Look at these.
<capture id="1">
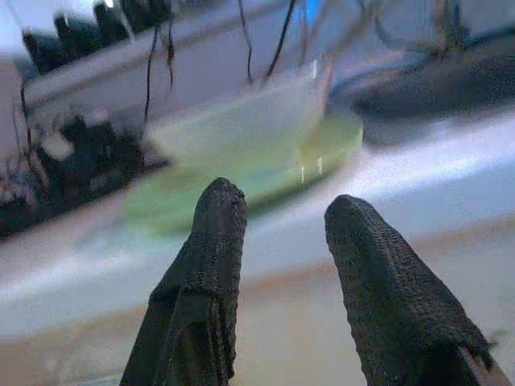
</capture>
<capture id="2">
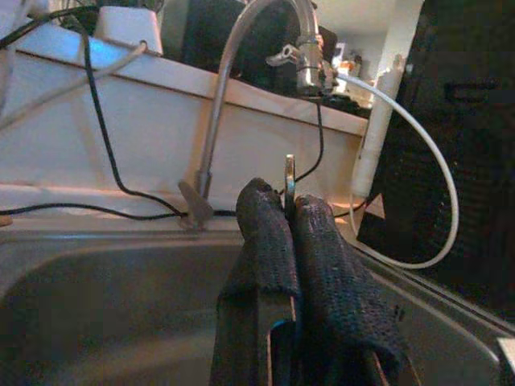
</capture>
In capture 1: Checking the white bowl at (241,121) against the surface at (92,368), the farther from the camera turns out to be the surface at (92,368).
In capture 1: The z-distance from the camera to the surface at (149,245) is 0.23 m.
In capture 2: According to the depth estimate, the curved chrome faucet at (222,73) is 0.45 m from the camera.
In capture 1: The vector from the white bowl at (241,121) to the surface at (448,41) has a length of 0.54 m.
